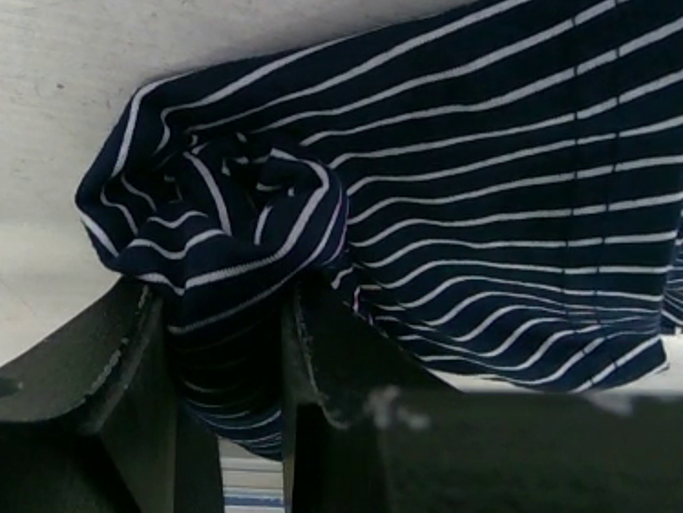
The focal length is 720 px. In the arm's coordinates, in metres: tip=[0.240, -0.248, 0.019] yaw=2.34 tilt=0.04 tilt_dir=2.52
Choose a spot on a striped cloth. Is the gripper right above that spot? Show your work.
Striped cloth: pixel (483, 165)
Spot straight below the gripper: (238, 205)
Gap right in the picture: about 0.044 m
Gap up in the picture: about 0.027 m
Picture right, in the arm's axes = (cos(yaw), sin(yaw)) = (cos(2.34), sin(2.34)) = (-0.696, 0.718)
Picture up, in the arm's axes = (-sin(yaw), cos(yaw)) = (-0.718, -0.696)
Move = gap right * picture right + gap up * picture up = 0.044 * (-0.696, 0.718) + 0.027 * (-0.718, -0.696) = (-0.050, 0.013) m
Goal = tip + move = (0.240, -0.248) + (-0.050, 0.013) = (0.190, -0.235) m
Distance to move = sqrt((-0.050)^2 + 0.013^2) = 0.052 m
Lined up (within 0.02 m)? 0.052 >= 0.02, so no
